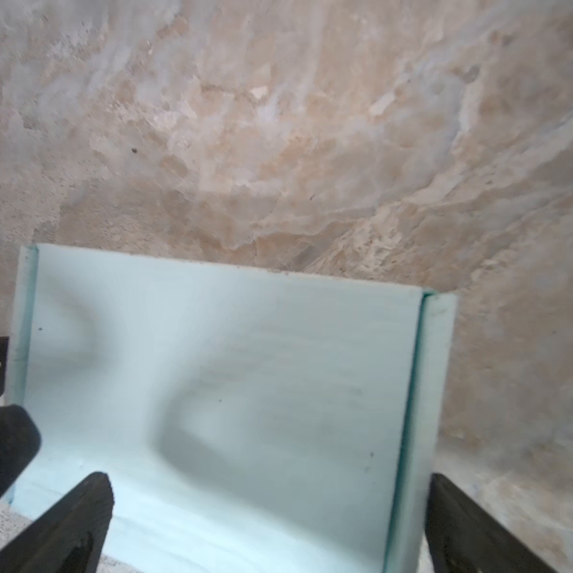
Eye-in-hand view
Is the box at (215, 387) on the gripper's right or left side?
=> Left
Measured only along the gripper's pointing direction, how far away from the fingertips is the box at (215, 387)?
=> 2.1 cm
